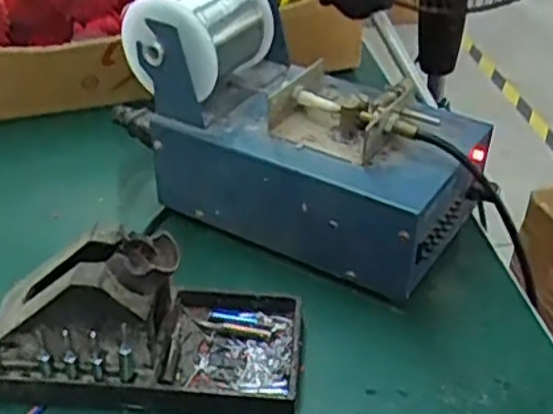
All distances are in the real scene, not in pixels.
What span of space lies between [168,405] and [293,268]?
0.136 meters

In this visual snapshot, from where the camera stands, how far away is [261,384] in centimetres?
39.0

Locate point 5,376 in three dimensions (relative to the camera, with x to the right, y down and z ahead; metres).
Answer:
(-0.137, 0.086, 0.391)

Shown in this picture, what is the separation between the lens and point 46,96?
2.144 ft

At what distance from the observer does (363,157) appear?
1.488ft

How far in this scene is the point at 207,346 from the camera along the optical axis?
0.414 meters

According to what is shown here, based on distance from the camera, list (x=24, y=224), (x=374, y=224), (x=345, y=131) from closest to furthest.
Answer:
(x=374, y=224) < (x=345, y=131) < (x=24, y=224)

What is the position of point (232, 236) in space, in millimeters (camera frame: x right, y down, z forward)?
(-28, 19, 505)

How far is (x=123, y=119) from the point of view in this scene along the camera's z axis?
54.1cm

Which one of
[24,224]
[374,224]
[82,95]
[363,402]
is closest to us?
[363,402]

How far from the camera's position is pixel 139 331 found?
1.218 ft

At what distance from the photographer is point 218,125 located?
49.1 cm

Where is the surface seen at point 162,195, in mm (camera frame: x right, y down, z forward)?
(-77, -7, 524)

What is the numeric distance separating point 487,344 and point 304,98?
190 mm

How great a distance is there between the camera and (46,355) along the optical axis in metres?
0.377

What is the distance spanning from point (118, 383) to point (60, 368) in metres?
0.030

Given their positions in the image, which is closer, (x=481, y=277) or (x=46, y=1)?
(x=481, y=277)

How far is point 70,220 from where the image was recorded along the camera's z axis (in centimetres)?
52.7

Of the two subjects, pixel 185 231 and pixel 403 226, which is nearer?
pixel 403 226

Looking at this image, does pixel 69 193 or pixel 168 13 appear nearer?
pixel 168 13

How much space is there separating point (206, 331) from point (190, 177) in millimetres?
120

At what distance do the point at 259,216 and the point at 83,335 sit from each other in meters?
0.148

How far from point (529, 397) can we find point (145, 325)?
0.201 m
